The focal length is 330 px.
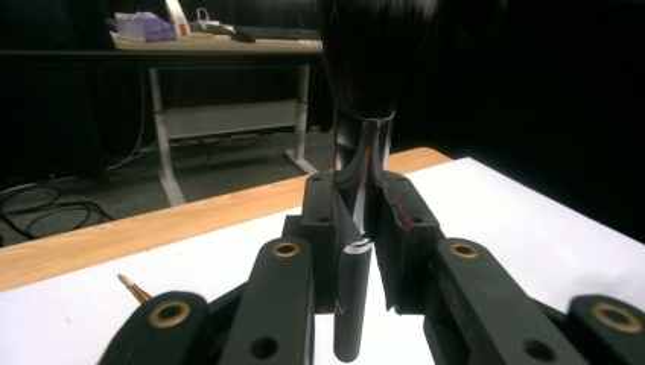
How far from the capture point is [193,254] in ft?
1.192

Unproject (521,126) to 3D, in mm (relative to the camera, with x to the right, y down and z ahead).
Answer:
(694, -193, 1141)

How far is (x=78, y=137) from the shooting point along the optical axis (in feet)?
4.415

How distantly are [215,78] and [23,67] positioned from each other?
2.865ft

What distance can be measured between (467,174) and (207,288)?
0.491 meters

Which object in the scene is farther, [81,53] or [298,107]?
[298,107]

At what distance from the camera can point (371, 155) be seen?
3.39 inches

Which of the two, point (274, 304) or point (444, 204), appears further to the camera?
point (444, 204)

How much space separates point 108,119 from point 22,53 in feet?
2.703

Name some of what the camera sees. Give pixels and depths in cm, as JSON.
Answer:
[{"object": "shiny metal ferrule", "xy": [362, 155], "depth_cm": 8.6}, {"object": "dark bristles", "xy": [373, 52], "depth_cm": 6.9}, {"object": "thin gold-tipped point", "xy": [133, 288], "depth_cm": 31.0}]

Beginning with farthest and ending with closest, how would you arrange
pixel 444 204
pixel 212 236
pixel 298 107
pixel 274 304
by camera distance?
1. pixel 298 107
2. pixel 444 204
3. pixel 212 236
4. pixel 274 304

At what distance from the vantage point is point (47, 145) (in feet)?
4.473

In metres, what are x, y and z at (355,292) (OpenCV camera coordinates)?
(0.009, 0.030, 0.090)

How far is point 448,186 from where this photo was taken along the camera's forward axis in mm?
558

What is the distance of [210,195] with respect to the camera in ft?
5.301

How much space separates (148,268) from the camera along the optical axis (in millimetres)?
340

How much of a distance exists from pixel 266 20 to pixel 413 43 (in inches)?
70.11

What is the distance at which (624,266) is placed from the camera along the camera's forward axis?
0.423 meters
